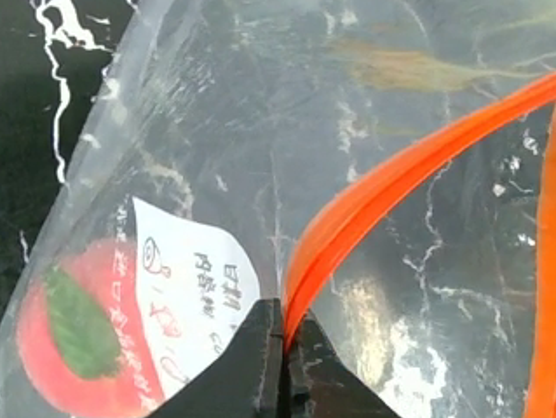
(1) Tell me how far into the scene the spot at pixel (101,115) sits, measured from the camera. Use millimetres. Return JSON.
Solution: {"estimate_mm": 347}
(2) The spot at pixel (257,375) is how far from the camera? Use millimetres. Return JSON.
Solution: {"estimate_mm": 103}
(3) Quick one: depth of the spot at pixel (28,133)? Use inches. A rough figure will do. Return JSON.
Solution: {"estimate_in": 14}
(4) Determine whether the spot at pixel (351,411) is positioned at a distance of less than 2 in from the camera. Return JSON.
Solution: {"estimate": false}
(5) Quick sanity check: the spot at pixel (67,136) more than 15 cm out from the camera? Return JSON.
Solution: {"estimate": true}
